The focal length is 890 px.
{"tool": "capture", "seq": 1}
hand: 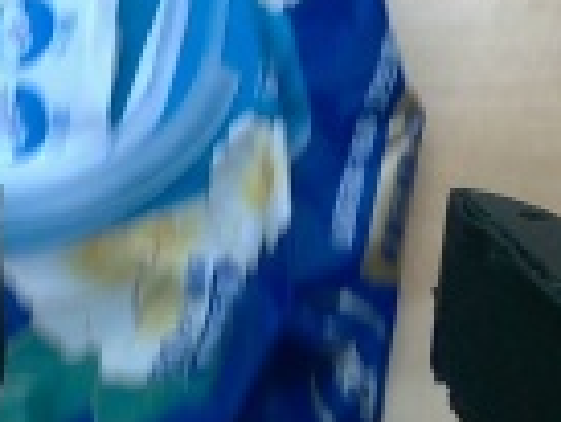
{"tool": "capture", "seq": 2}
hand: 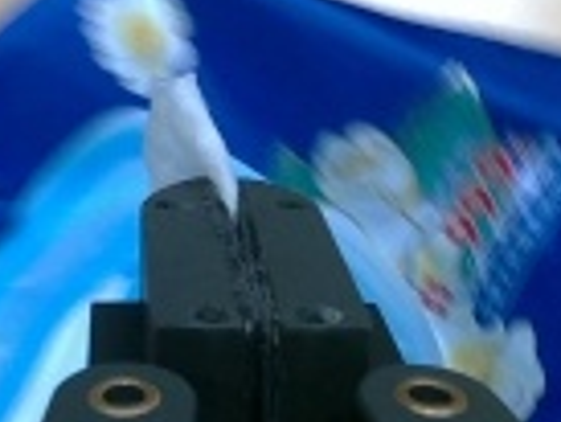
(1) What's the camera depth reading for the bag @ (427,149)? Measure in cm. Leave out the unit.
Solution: 19.2
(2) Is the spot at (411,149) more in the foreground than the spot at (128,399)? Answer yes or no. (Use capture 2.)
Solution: No.
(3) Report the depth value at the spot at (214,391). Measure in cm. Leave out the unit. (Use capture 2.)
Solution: 7.9
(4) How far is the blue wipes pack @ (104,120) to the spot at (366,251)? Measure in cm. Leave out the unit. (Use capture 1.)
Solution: 5.2
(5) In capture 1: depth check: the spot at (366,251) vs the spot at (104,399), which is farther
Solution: spot at (366,251)
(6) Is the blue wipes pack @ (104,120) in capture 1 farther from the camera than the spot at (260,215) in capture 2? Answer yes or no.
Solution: Yes.
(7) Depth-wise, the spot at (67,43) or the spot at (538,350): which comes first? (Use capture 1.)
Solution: spot at (538,350)
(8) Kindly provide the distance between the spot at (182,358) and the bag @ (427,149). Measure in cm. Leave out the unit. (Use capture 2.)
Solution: 12.3
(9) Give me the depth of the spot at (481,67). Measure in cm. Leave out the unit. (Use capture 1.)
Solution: 20.2
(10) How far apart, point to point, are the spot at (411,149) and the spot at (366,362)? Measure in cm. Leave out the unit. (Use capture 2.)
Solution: 11.7
